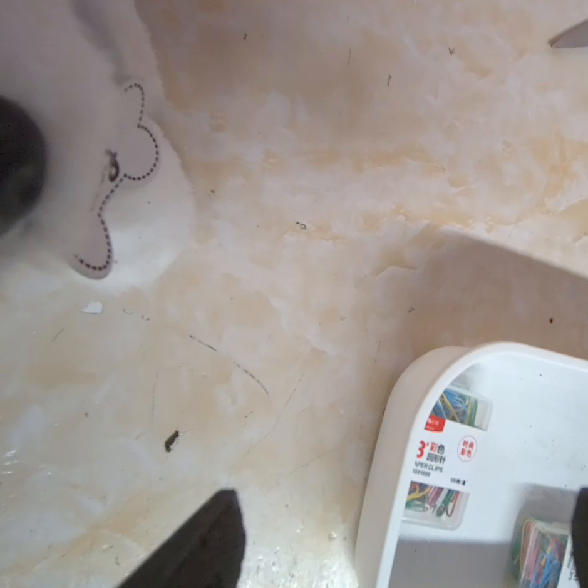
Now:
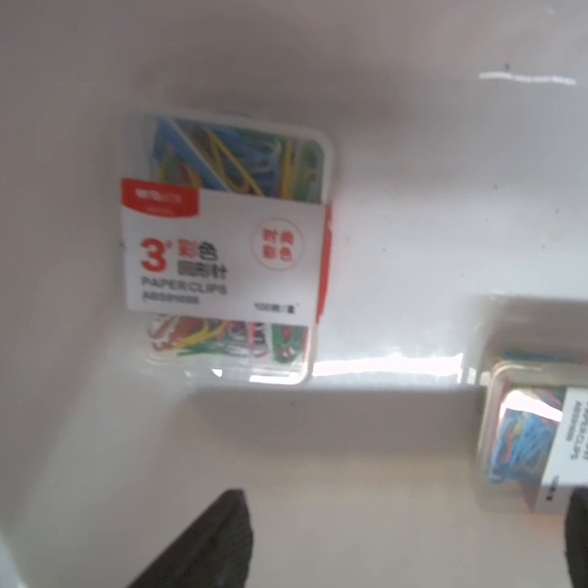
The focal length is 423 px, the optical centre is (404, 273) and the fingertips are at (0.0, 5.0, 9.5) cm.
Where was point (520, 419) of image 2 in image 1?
[545, 555]
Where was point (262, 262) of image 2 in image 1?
[459, 456]
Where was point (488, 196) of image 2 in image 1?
[529, 430]
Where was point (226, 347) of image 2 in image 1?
[431, 503]
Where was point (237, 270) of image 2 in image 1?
[449, 460]
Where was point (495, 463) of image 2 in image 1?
[531, 586]
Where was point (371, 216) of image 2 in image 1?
[494, 437]
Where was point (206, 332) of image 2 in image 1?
[419, 492]
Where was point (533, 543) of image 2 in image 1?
out of view
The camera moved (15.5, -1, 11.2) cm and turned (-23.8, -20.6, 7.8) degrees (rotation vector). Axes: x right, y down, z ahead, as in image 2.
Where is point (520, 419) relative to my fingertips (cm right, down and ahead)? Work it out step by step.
In image 1: (545, 555)
Lens distortion: small
With the camera's turn undone = (545, 555) rotated by (23.8, 20.6, -7.8) degrees = (732, 346)
Disparity in x = 732 - 520 = 212 px
Pixels from centre = 732 - 404 = 328 px
Depth = (focal length * move right - pixels from centre * move ahead) / disparity = (423 * 15.5 - 328 * 11.2) / 212 = (6556.5 - 3673.6) / 212 = 2882.9 / 212 = 13.6 cm
Right of the camera ≈ 3.7 cm
Down from the camera ≈ 4.4 cm
Offset = (right, down, depth) - fingertips = (3.7, 4.4, 13.6) - (0.0, 5.0, 9.5) = (3.7, -0.6, 4.1) cm
Is that point where the fingertips would close? no
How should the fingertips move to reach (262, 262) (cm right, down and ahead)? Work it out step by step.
In image 1: (459, 456)
Lens distortion: small
With the camera's turn undone = (459, 456) rotated by (23.8, 20.6, -7.8) degrees = (632, 259)
Disparity in x = 632 - 262 = 370 px
Pixels from centre = 632 - 404 = 228 px
Depth = (focal length * move right - pixels from centre * move ahead) / disparity = (423 * 15.5 - 228 * 11.2) / 370 = (6556.5 - 2553.6) / 370 = 4002.9 / 370 = 10.8 cm
Right of the camera = (x - centre x) * depth / focal length = (262 - 404) * 10.8 / 423 = -3.6 cm
Down from the camera = (y - centre y) * depth / focal length = (262 - 273) * 10.8 / 423 = -0.3 cm
Offset = (right, down, depth) - fingertips = (-3.6, -0.3, 10.8) - (0.0, 5.0, 9.5) = (-3.6, -5.3, 1.3) cm
Is that point where the fingertips would close? no
